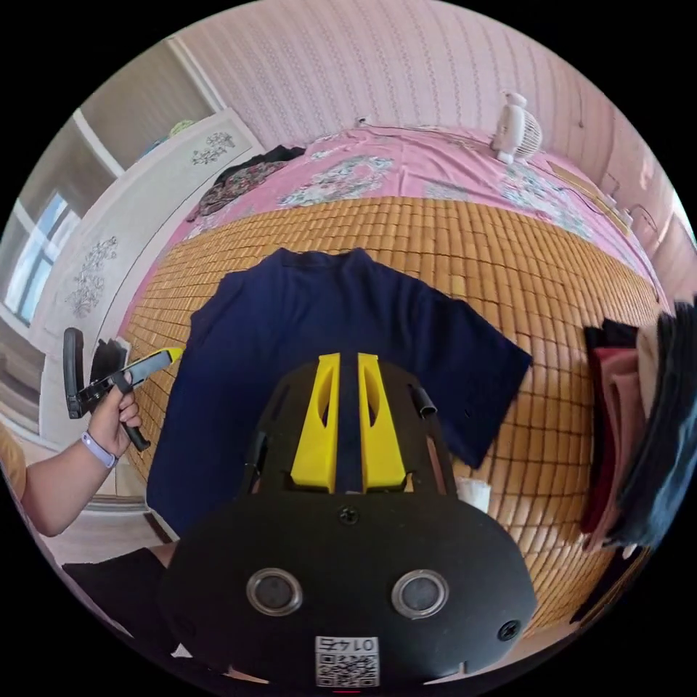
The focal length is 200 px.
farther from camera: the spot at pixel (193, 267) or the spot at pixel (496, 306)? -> the spot at pixel (193, 267)
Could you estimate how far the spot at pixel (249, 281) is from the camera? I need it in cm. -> approximately 34.1 cm
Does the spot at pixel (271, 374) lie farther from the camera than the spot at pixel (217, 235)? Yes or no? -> no
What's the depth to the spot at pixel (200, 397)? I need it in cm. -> approximately 28.9 cm
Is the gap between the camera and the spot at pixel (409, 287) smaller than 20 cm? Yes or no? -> no
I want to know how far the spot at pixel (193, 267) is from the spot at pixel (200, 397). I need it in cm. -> approximately 47.0 cm
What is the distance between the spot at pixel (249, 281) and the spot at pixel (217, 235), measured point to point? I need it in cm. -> approximately 42.0 cm
